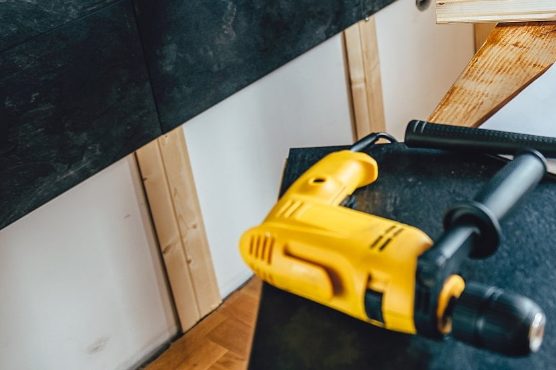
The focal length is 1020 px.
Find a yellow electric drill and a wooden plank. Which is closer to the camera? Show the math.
Yellow electric drill: pixel (398, 255), depth ≈ 84.1 cm
Wooden plank: pixel (179, 226), depth ≈ 173.6 cm
Depths: 84.1 < 173.6
Closer: yellow electric drill
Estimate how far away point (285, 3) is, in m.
1.81
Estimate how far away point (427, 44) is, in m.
2.30
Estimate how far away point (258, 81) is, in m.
1.84
